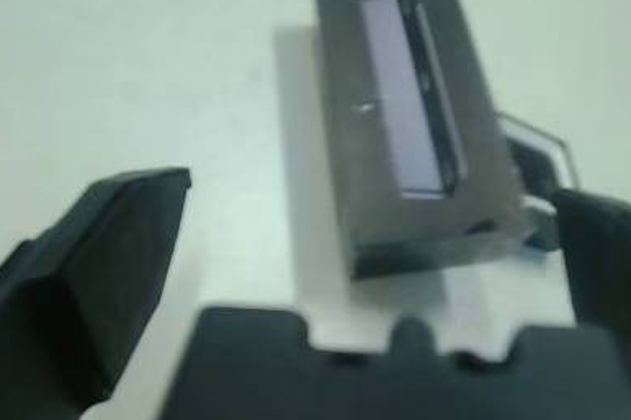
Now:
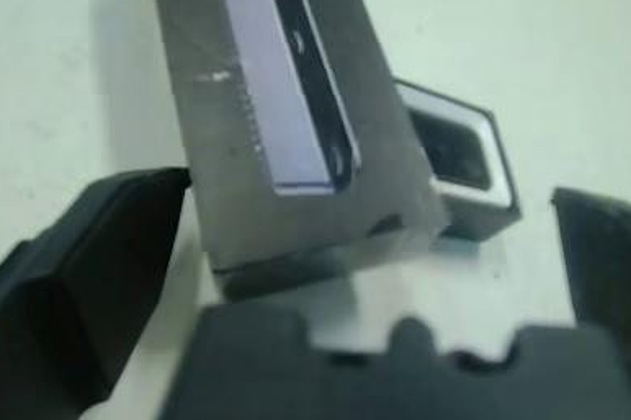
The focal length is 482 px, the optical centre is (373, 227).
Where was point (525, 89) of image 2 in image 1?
[586, 127]
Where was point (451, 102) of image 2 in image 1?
[536, 132]
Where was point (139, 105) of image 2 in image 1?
[302, 116]
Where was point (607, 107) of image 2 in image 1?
out of view
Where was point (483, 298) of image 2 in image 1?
[553, 298]
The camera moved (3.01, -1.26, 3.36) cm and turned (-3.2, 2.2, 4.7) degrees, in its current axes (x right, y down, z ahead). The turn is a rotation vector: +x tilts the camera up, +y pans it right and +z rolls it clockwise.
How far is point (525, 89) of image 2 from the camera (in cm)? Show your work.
Match in image 1: (586, 127)
Lens distortion: small
Corrected for the turn = (586, 127) rotated by (3.2, -2.2, -4.7) degrees = (557, 84)
Disparity in x = 557 − 525 = 32 px
Pixels from centre = 557 − 373 = 184 px
Depth = (focal length × move right − pixels from centre × move ahead) / disparity = (482 × 3.01 − 184 × 3.36) / 32 = (1450.82 − 618.24) / 32 = 832.58 / 32 = 26.0 cm
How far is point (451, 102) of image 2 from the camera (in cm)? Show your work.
Match in image 1: (536, 132)
Lens distortion: small
Corrected for the turn = (536, 132) rotated by (3.2, -2.2, -4.7) degrees = (508, 93)
Disparity in x = 508 − 451 = 57 px
Pixels from centre = 508 − 373 = 135 px
Depth = (focal length × move right − pixels from centre × move ahead) / disparity = (482 × 3.01 − 135 × 3.36) / 57 = (1450.82 − 453.6) / 57 = 997.22 / 57 = 17.5 cm
